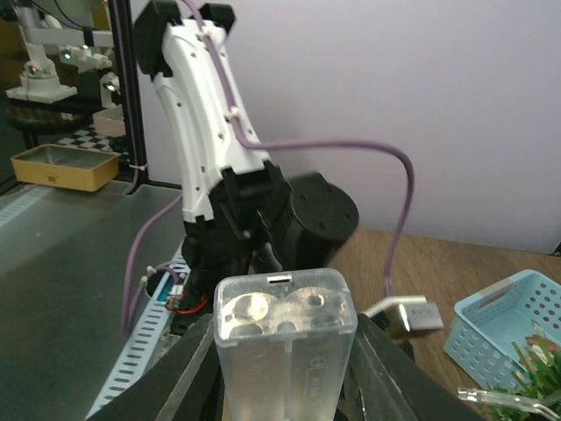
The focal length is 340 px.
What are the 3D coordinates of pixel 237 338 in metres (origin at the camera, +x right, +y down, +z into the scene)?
(-0.009, 0.028, 0.074)

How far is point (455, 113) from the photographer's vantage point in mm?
673

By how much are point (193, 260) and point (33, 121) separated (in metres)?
1.278

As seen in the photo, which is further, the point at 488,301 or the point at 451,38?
the point at 451,38

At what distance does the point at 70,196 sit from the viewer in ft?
2.413

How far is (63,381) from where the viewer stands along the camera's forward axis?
1.340 feet

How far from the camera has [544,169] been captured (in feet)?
2.355

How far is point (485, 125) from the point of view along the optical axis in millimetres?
680

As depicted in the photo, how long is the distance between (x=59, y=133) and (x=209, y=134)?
4.164 ft

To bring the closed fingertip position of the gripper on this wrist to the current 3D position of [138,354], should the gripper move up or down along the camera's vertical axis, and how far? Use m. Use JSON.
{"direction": "down", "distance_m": 0.156}

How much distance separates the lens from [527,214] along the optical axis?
2.551 feet

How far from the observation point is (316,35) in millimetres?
617

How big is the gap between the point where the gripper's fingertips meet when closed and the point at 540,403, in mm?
105

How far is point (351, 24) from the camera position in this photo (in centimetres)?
60.1

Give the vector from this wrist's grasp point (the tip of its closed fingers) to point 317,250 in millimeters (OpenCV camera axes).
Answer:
(28, -4, 163)

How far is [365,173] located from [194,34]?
0.500m

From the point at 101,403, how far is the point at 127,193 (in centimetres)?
47.6

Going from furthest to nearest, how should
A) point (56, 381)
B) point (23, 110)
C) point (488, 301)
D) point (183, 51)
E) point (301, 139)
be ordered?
point (23, 110)
point (301, 139)
point (488, 301)
point (56, 381)
point (183, 51)

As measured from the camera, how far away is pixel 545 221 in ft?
2.567

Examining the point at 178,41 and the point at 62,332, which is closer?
the point at 178,41

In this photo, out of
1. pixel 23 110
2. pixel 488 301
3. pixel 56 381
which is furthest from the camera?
pixel 23 110

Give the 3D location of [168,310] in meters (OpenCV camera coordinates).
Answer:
(-0.165, 0.150, 0.512)

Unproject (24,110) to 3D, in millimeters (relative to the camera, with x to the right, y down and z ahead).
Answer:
(-989, -387, 1318)

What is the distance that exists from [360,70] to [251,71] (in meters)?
0.209

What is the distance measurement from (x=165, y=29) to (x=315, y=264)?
0.299m

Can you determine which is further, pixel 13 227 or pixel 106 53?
pixel 106 53

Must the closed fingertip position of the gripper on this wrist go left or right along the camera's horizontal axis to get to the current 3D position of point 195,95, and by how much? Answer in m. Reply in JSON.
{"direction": "left", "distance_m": 0.090}
